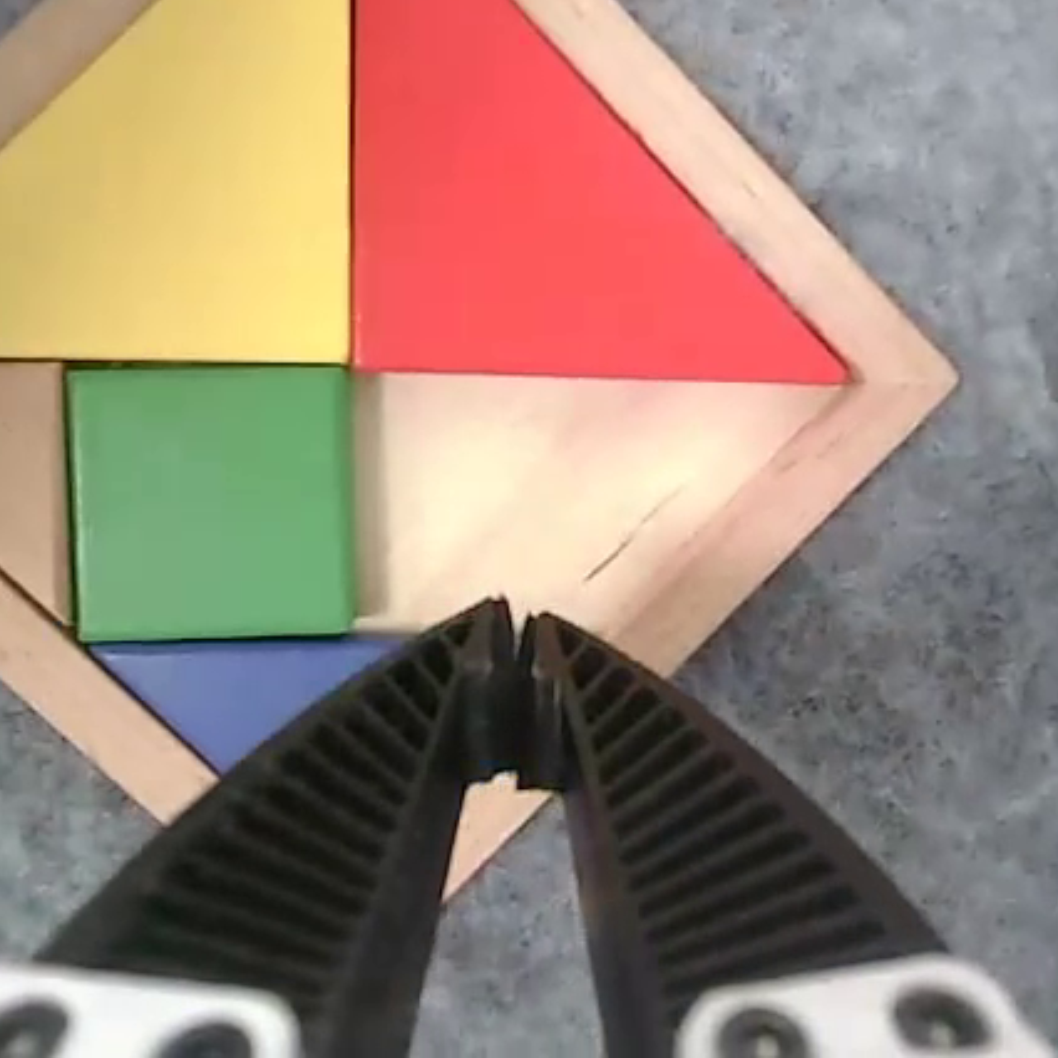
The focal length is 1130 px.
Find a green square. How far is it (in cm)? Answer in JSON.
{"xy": [212, 473], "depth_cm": 15.3}
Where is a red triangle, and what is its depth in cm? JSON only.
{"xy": [525, 244], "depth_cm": 15.5}
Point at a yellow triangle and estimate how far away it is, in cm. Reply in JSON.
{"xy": [162, 219], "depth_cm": 14.9}
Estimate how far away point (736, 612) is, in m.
0.17
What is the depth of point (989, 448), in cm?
17.3
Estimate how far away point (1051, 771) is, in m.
0.18
